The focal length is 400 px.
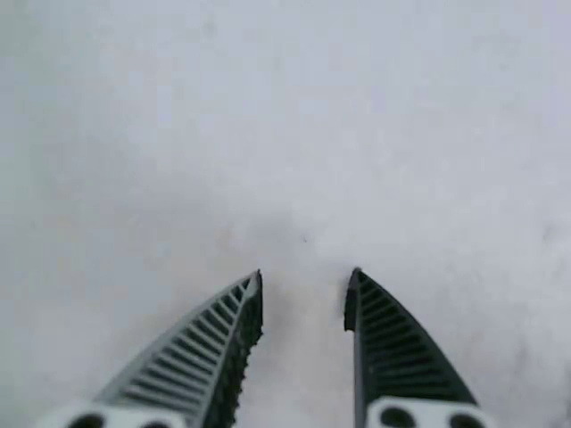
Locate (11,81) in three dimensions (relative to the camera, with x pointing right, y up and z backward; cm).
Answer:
(-10.1, 4.9, -14.9)

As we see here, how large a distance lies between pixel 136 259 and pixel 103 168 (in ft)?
0.116

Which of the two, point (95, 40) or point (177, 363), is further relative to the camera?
point (95, 40)

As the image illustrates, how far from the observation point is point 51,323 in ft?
0.475

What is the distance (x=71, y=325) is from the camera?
0.476 ft

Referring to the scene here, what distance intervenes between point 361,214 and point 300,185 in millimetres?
25

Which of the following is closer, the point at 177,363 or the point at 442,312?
the point at 177,363

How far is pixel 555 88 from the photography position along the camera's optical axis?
15.3 cm

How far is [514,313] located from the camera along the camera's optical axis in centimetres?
14.9

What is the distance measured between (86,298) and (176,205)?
0.046 meters

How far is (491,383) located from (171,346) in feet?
0.391

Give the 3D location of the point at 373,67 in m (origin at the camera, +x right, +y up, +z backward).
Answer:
(0.033, 0.055, -0.152)

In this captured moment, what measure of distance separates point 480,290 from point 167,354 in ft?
0.374

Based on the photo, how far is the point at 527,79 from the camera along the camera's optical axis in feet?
0.501

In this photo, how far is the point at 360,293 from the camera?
0.382 ft

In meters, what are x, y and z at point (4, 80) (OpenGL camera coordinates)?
(-0.104, 0.049, -0.149)

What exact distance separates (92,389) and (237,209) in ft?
0.269

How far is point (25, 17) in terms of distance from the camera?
0.150 meters

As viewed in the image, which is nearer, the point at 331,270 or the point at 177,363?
the point at 177,363

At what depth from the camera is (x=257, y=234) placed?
148mm

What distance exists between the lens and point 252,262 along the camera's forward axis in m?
0.147
